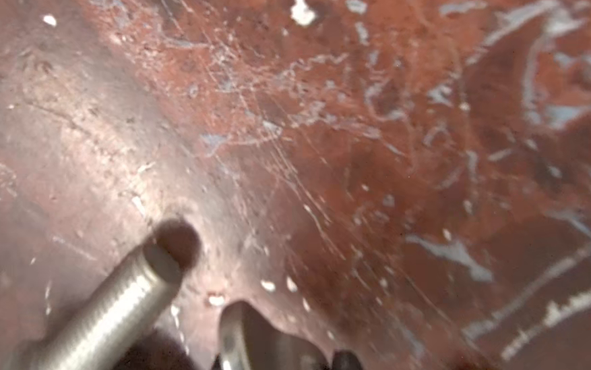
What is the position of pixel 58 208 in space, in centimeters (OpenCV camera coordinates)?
(-6.5, 0.5, 12.4)

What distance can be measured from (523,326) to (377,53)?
7.2cm

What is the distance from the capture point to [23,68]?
0.11 metres

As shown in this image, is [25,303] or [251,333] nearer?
[251,333]

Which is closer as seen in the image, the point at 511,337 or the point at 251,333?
the point at 251,333

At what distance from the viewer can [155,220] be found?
0.399 ft

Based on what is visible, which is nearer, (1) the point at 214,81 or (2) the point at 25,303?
(1) the point at 214,81

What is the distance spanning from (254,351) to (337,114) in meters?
0.05

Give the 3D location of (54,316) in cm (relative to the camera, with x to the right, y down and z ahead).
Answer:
(-6.8, 3.3, 13.3)

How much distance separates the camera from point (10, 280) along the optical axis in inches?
5.18

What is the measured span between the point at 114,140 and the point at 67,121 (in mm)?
13

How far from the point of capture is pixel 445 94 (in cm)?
10.6

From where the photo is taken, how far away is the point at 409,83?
4.17 inches

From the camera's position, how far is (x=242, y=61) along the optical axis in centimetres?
10.8

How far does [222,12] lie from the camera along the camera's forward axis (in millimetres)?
105

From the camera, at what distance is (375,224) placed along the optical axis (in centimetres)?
11.6

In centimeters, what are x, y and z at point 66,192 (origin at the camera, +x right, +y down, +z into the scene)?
(-6.2, 0.1, 12.2)

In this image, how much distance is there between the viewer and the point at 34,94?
4.56 inches

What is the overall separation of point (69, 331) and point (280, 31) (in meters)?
0.09

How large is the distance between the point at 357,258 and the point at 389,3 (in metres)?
0.06

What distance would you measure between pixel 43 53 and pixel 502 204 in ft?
0.39
